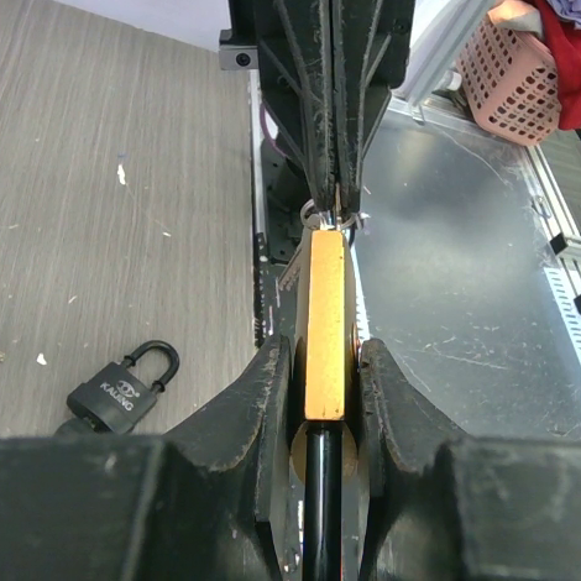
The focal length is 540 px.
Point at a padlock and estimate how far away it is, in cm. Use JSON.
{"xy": [110, 401], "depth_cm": 43.3}
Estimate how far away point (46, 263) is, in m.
0.502
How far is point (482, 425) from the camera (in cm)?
61.2
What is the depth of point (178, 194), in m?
0.613
